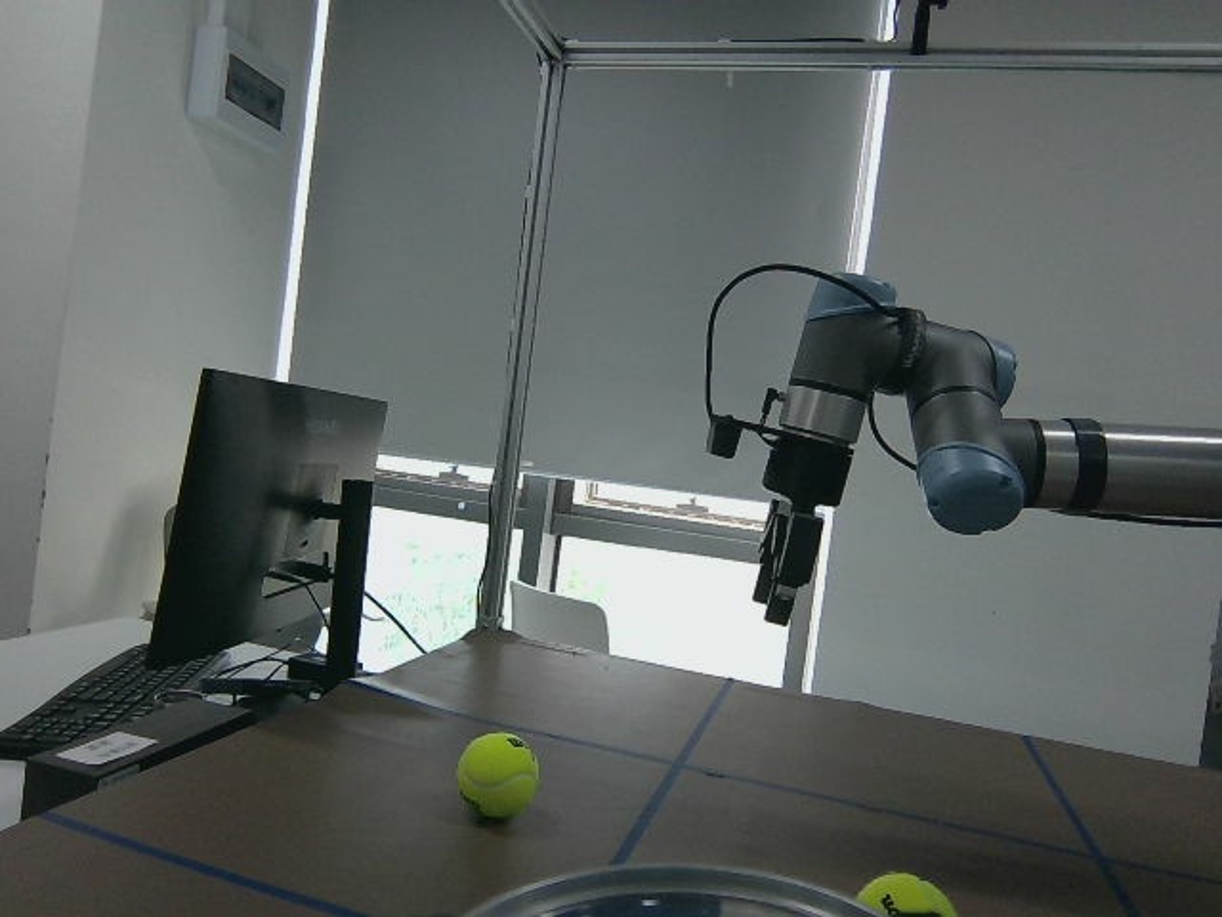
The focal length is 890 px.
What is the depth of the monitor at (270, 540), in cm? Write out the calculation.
Real size ≈ 32.0 cm
Opposite edges: (252, 641), (299, 384)
Size in the image = √((299 - 252)² + (641 - 384)²) = 261 px
Depth = focal length × real size / size in the image = 890 × 32.0 / 261 = 109.1 cm
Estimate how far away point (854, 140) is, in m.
2.52
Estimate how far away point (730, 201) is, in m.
2.60
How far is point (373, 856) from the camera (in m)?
0.65
